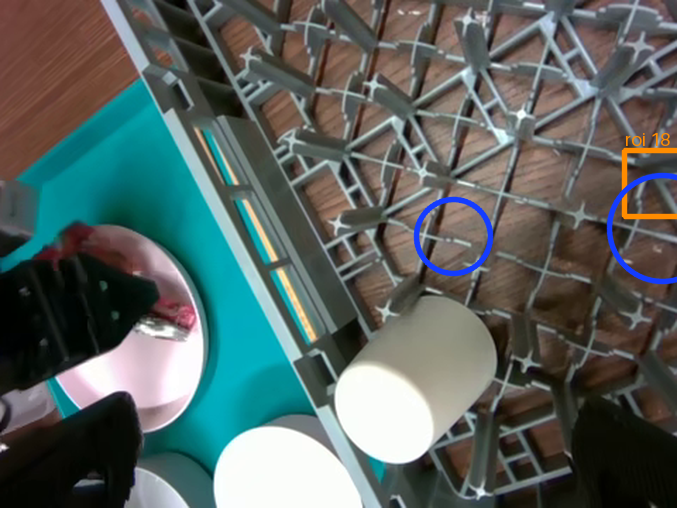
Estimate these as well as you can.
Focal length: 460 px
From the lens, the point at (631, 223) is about 25.9 cm away.
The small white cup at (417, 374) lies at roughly 22.5 cm from the camera.
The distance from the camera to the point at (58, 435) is 7.4 cm.
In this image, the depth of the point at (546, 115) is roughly 27.6 cm.
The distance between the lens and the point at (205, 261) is 38.7 cm.
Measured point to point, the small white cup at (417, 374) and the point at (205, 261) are 22.7 cm apart.
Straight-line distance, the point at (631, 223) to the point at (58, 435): 28.7 cm.
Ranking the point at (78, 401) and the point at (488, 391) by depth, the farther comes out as the point at (78, 401).
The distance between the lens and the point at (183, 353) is 39.7 cm.
